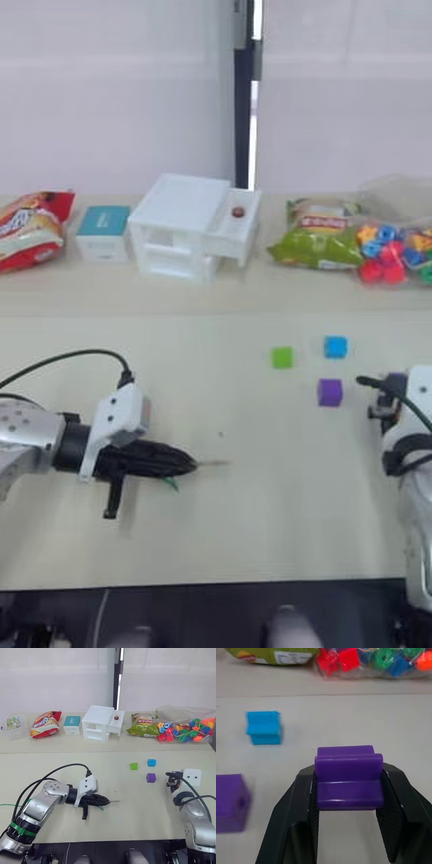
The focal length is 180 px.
Operator: If I'm looking through this camera, how far away is the purple block at 349,776?
Robot: Approximately 8.0cm.
Operator: If I'm looking through this camera, how far away is the surface at 294,782?
Robot: Approximately 7.4cm.
Operator: If I'm looking through this camera, how far away is the surface at 264,731?
Robot: Approximately 18.5cm.
Operator: If I'm looking through this camera, how far away is the surface at 262,844?
Robot: Approximately 5.7cm.
